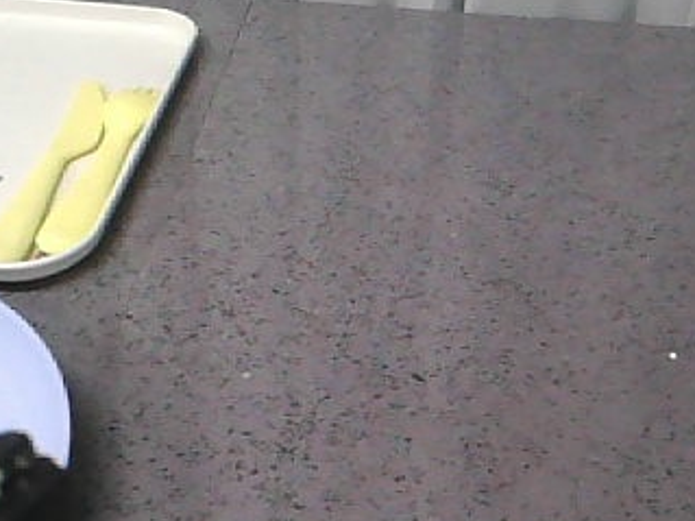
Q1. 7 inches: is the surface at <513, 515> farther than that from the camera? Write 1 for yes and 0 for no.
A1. 1

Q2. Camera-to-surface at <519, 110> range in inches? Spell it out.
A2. Twenty-four inches

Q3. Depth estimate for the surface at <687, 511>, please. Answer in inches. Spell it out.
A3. Fifteen inches

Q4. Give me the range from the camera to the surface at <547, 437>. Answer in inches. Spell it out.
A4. Sixteen inches

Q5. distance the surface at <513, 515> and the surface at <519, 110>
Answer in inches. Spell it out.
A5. Eleven inches

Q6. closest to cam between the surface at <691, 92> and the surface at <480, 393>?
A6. The surface at <480, 393>

